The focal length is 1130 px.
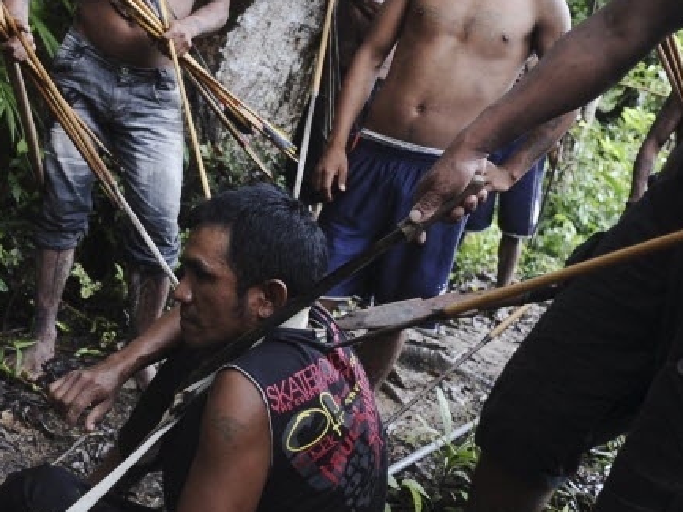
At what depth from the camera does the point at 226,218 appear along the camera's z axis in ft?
7.71

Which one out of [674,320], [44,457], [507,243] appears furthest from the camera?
[507,243]

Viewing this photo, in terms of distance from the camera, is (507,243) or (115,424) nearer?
(115,424)

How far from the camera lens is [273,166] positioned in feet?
16.9

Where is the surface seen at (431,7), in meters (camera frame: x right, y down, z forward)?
(0.32, -0.91, 4.17)

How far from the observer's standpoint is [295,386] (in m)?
2.18

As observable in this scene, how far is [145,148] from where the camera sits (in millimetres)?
4006

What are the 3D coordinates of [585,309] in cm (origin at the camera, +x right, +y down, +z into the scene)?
(51, 11, 242)

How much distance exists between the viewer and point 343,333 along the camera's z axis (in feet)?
8.66

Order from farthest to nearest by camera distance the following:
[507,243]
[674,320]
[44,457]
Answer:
[507,243] > [44,457] > [674,320]

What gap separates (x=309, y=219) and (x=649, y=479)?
86cm

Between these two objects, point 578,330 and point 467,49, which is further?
point 467,49

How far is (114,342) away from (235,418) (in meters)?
2.32

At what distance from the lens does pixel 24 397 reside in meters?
3.77

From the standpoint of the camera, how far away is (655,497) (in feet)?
7.00

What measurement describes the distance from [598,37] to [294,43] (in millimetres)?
2818

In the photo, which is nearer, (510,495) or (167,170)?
(510,495)

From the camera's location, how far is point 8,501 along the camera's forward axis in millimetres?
2542

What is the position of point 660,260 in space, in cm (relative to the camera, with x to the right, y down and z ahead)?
(64, 1, 234)

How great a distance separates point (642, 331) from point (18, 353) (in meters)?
2.35

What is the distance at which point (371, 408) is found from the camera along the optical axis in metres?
2.45

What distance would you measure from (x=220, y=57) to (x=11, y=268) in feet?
4.70

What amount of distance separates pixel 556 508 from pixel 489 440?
1297 millimetres
